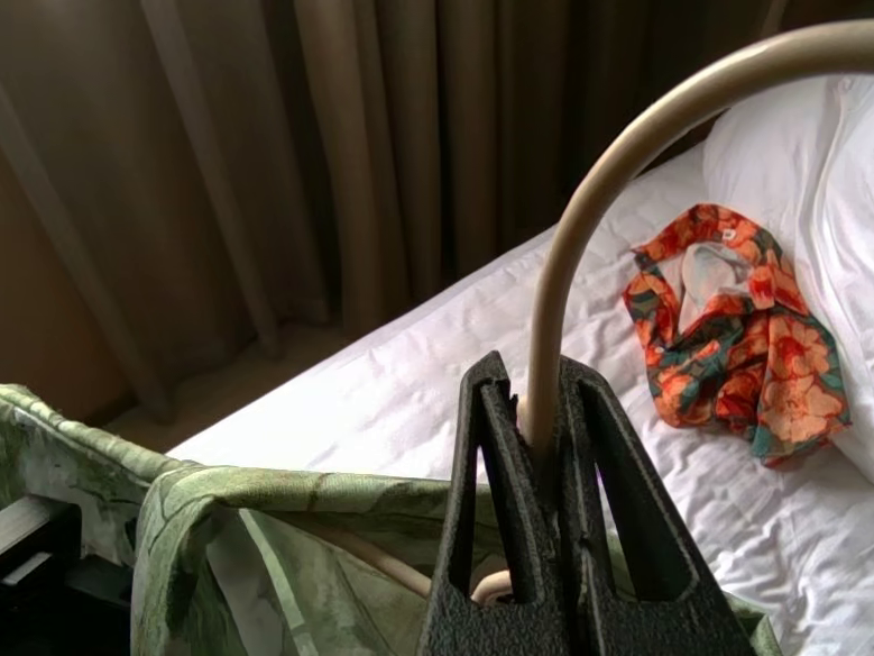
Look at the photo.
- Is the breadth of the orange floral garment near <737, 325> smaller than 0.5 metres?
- yes
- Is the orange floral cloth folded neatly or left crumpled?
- It's left crumpled.
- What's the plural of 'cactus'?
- Cacti or cactuses
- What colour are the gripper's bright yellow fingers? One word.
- Black
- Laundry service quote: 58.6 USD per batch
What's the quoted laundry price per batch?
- The quoted price is 58.6 USD per batch.
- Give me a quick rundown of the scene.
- A black gripper is holding a beige curved hanger-like rod with green patterned fabric hanging around it. Behind it is a bed with white bedding and a bright floral cloth lying on top. Dark brownish curtains hang along the far side.
